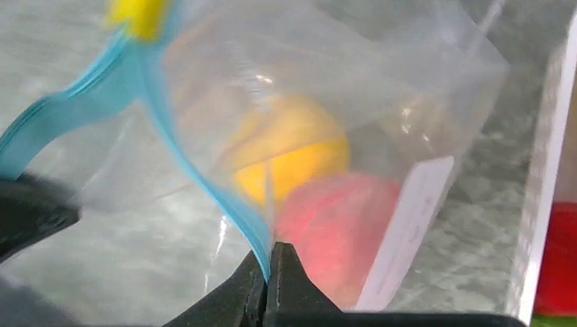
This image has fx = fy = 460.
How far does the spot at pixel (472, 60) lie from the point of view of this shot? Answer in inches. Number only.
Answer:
11.9
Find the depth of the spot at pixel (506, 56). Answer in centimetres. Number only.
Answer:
29.8
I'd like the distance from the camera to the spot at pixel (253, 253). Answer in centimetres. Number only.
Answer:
12.7
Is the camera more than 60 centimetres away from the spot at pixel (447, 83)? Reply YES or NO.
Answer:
NO
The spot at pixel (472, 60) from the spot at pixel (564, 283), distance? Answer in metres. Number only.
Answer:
0.152
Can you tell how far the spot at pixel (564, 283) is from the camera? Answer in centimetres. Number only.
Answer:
22.3
